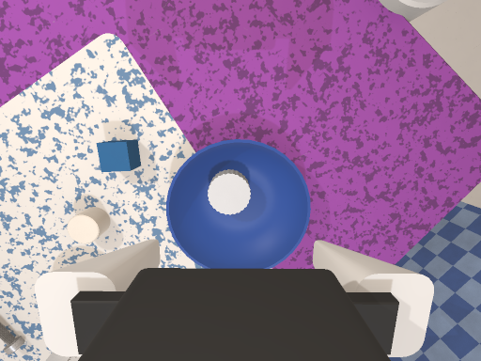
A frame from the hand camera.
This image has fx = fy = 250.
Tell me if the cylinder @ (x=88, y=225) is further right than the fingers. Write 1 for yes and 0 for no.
0
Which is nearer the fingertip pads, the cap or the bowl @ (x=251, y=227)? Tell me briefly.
The nearer one: the cap.
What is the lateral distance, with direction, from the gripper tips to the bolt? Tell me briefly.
28.4 centimetres left, more or less.
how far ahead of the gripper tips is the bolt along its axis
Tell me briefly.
Approximately 13.4 centimetres.
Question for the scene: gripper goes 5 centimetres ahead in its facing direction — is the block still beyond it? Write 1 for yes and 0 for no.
1
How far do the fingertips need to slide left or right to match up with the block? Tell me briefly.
11.6 centimetres left, more or less.
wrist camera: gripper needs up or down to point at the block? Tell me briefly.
Camera frame says up.
